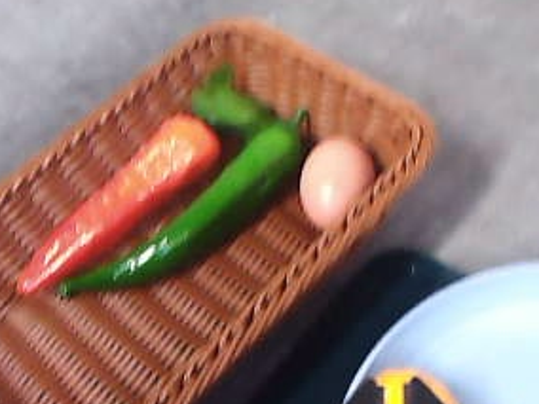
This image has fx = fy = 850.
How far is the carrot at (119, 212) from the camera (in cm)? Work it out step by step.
Real size: about 13.5 cm
Edge pixels: (37, 293), (208, 126)
Apparent size = sqrt((208 - 37)^2 + (293 - 126)^2) = 239 px
Depth = focal length * real size / apparent size = 850 * 13.5 / 239 = 48.0 cm
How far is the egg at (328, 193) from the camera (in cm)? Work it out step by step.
Real size: about 5.1 cm
Edge pixels: (313, 224), (354, 142)
Apparent size = sqrt((354 - 313)^2 + (224 - 142)^2) = 92 px
Depth = focal length * real size / apparent size = 850 * 5.1 / 92 = 47.1 cm
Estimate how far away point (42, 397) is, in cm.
46.0
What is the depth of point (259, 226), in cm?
50.5
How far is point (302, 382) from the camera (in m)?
0.442
